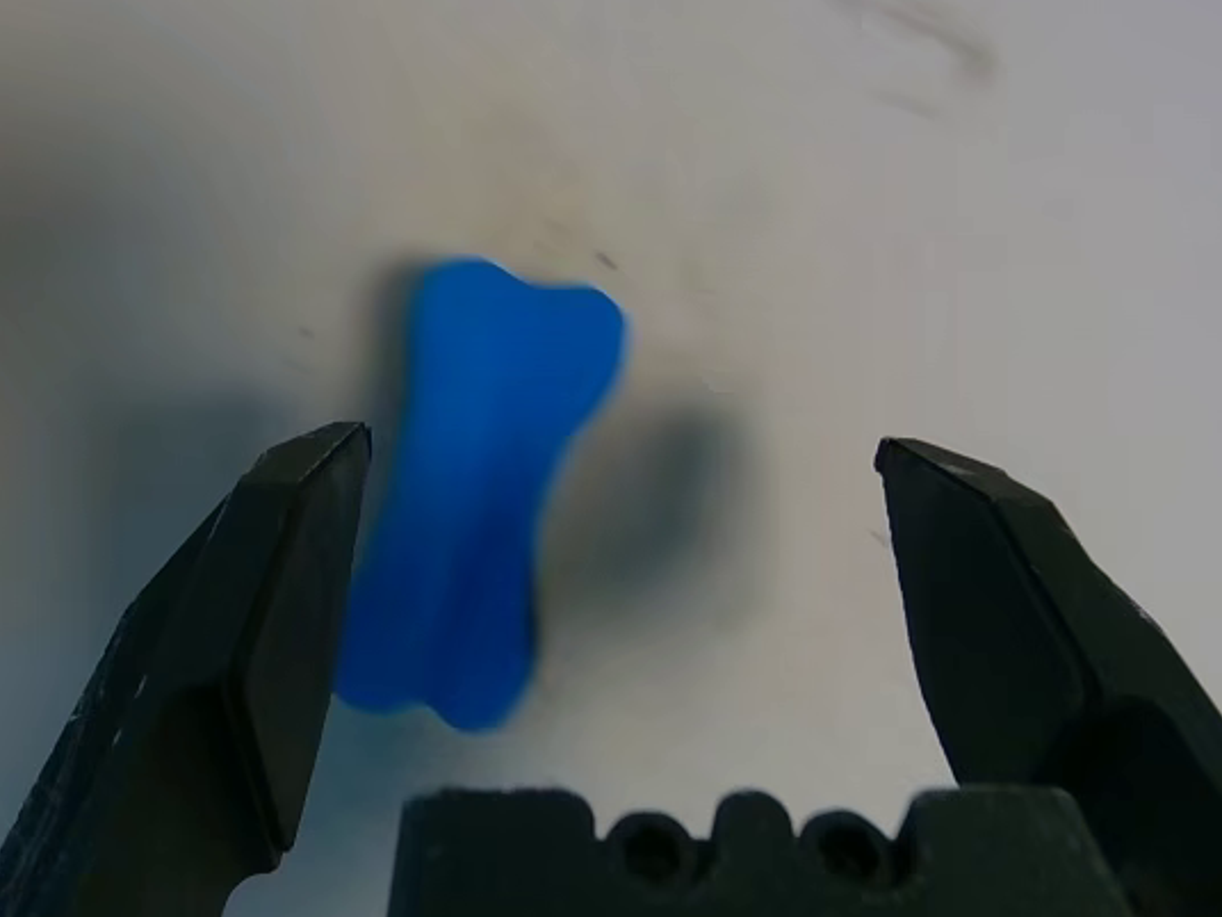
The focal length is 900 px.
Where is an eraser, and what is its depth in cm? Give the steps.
Position in the image: (466, 512)
Edges: (411, 703), (522, 279)
Size in pixels = sqrt((522 - 411)^2 + (703 - 279)^2) = 438 px
Actual size ≈ 6.4 cm
Distance from the camera = focal length * actual size / size in pixels = 900 * 6.4 / 438 = 13.2 cm
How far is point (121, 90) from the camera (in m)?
0.150
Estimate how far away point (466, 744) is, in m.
0.134
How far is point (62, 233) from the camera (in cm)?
14.7
